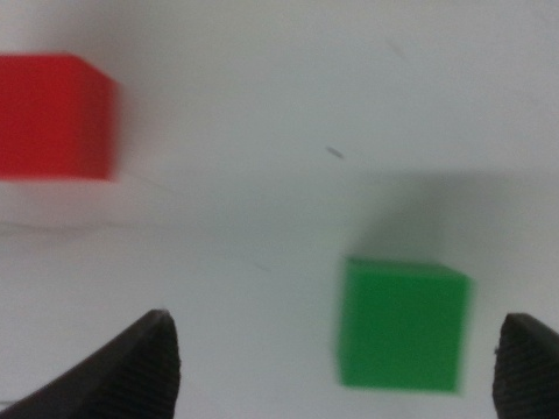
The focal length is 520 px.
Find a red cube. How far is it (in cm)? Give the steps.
Position in the image: (35, 109)
Endpoints: (33, 55), (33, 178)
Size in the image = 178 − 55 = 123 px
Real size ≈ 4.5 cm
Depth = focal length × real size ÷ size in the image = 520 × 4.5 ÷ 123 = 19.0 cm
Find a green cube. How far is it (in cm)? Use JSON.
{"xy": [405, 297], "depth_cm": 21.7}
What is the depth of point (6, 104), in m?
0.19
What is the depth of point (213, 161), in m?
0.26
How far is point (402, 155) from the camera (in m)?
0.27
